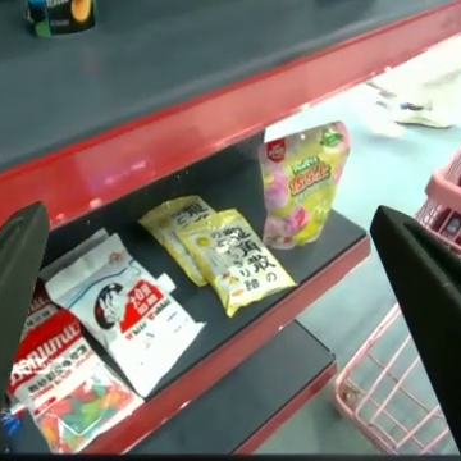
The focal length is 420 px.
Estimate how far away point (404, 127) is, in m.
2.06
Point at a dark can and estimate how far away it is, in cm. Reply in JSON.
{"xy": [58, 21], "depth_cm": 35.8}
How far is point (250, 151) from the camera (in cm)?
88.8
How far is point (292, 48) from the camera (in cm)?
33.1
